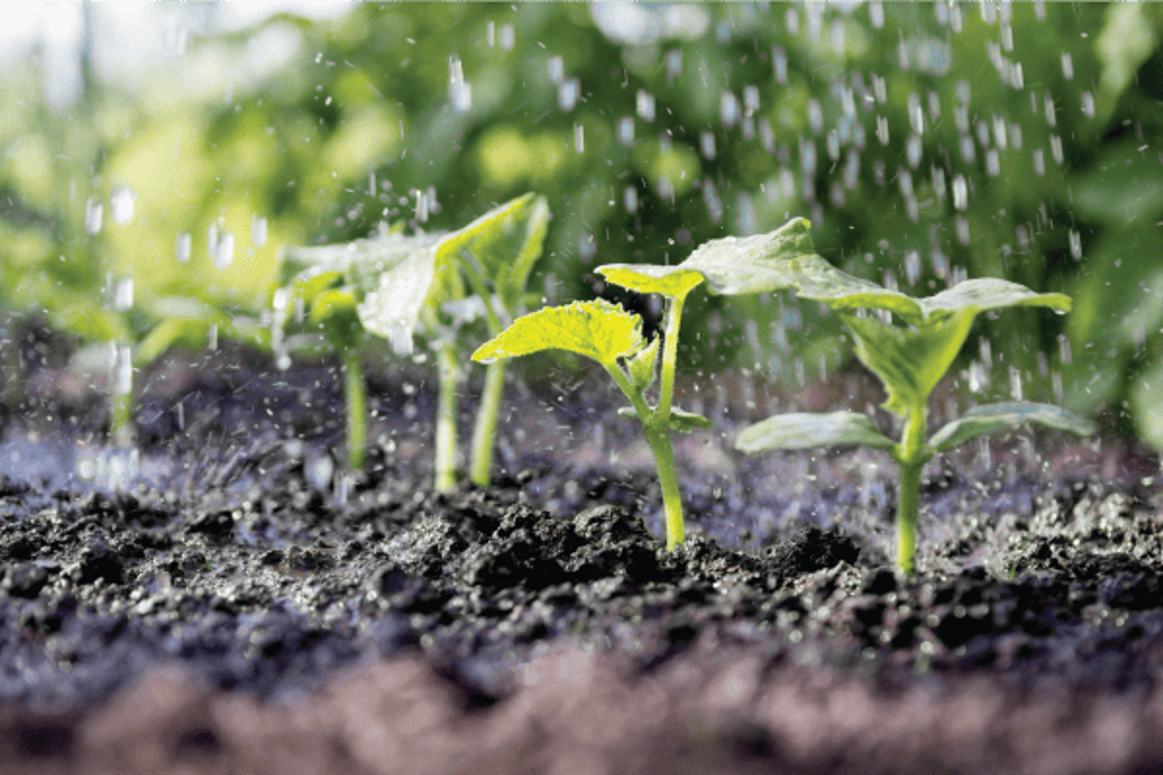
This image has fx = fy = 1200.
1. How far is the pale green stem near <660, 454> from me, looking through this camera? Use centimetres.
34.2 cm
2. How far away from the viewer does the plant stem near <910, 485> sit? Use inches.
12.2 in
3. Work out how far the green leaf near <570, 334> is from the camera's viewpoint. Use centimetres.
32.2 cm
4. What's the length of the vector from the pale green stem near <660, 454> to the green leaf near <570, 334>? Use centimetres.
4.6 cm
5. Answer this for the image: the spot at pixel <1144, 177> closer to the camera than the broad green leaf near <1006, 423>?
no
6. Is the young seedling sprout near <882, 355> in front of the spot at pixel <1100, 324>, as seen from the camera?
yes
